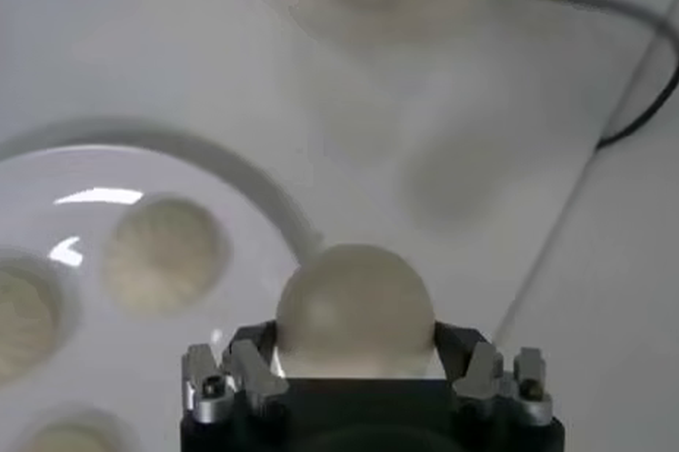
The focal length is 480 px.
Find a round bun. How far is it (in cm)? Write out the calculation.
Position in the image: (354, 310)
Edges: (277, 310), (433, 310)
Span in pixels = 433 - 277 = 156 px
Actual span ≈ 7.7 cm
Distance from the camera = focal length · actual span / span in pixels = 480 · 7.7 / 156 = 23.7 cm
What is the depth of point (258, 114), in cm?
40.9
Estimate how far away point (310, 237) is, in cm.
42.8
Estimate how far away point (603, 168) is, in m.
0.502
